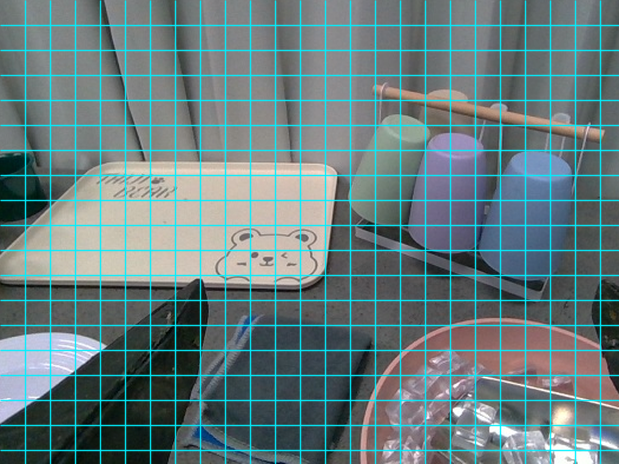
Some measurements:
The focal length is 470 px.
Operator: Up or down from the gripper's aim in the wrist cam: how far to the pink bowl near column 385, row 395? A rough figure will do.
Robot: 0.19 m down
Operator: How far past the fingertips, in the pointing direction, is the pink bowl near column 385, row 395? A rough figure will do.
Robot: Approx. 0.11 m
